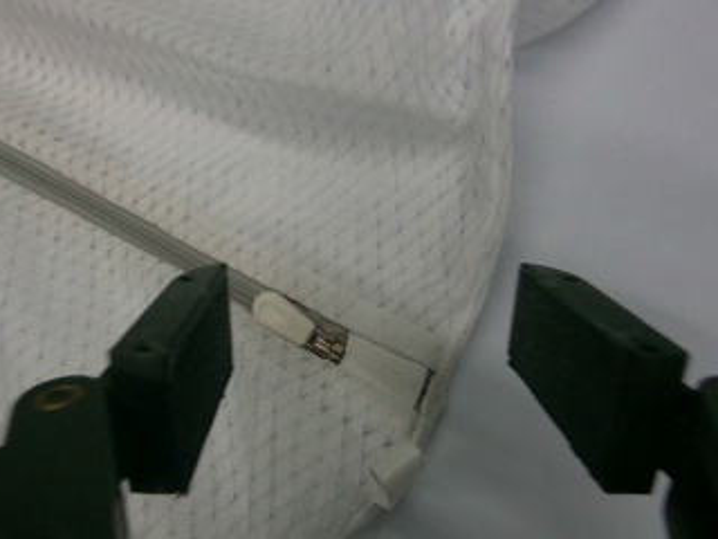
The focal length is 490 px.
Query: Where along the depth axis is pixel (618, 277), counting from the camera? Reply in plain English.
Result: Pixel (618, 277) appears at a camera distance of 14.3 centimetres.
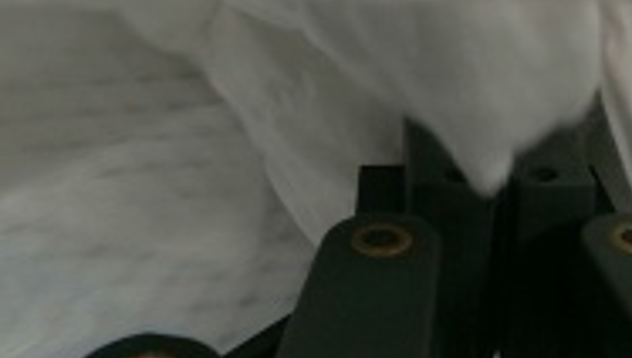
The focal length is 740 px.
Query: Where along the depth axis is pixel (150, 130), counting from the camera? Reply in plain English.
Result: Pixel (150, 130) appears at a camera distance of 12.1 centimetres.
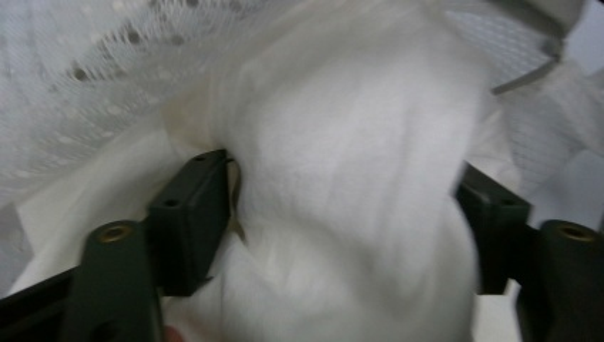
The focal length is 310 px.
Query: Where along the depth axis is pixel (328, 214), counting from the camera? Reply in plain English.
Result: Pixel (328, 214) appears at a camera distance of 8.5 centimetres.
